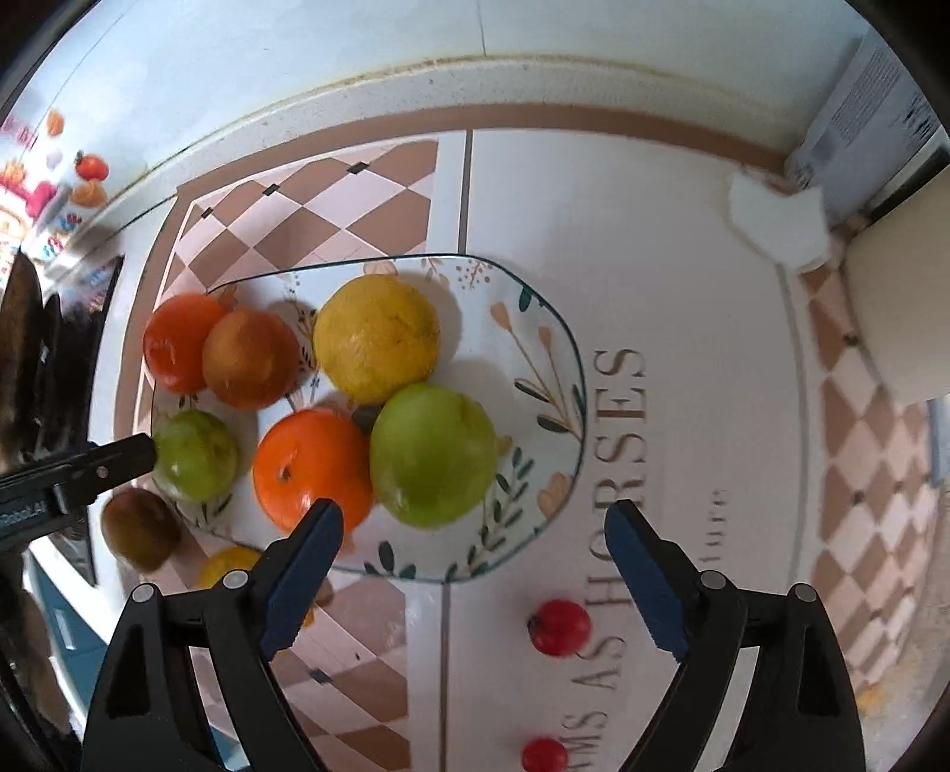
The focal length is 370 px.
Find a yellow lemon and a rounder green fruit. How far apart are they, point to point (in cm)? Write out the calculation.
Yellow lemon: at (377, 328), depth ≈ 14.2 cm
Rounder green fruit: at (433, 456), depth ≈ 13.0 cm
Offset in the image plane ≈ 5.5 cm
Depth offset = 14.2 - 13.0 = 1.2 cm
Total distance = sqrt(offset in the image plane^2 + depth offset^2) = sqrt(5.5^2 + 1.2^2) = 5.6 cm
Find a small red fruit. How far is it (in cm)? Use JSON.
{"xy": [559, 628], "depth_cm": 14.8}
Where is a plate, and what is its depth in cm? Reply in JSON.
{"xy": [509, 350], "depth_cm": 18.0}
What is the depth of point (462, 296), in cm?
18.2
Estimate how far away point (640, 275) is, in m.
0.19
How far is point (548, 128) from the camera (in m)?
0.21
